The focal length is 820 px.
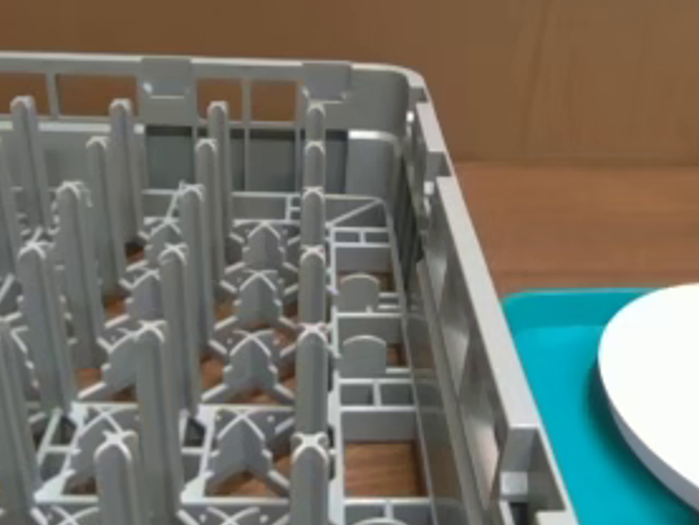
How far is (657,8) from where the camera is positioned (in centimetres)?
56.9

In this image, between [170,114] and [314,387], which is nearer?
[314,387]

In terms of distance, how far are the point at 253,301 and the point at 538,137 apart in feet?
1.012

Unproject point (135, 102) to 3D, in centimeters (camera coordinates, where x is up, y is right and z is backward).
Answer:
(9.6, -12.8, -49.1)

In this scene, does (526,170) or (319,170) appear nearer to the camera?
(319,170)

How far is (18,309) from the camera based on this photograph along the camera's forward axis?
40.5cm

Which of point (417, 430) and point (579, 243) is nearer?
point (417, 430)

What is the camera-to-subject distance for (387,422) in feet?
1.129

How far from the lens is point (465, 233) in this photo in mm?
303

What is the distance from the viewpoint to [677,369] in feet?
1.279

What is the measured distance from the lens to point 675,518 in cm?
31.8

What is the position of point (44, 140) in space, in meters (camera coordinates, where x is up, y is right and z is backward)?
(0.068, -0.170, -0.456)

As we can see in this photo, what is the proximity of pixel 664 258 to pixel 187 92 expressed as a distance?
30.4cm

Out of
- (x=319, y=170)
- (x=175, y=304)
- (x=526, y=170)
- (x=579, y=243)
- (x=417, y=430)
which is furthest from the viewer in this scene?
(x=526, y=170)

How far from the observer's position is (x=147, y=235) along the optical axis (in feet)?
1.517

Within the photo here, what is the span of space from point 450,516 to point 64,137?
0.312 m

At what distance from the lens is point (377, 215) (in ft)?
1.615

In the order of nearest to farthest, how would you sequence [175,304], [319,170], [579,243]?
[175,304] → [319,170] → [579,243]

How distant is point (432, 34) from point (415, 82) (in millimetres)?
136

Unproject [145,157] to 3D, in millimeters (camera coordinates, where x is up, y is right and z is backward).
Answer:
(61, -119, -477)

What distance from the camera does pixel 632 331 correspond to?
397mm

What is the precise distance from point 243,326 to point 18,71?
20.5 centimetres

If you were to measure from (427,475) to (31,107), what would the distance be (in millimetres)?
277
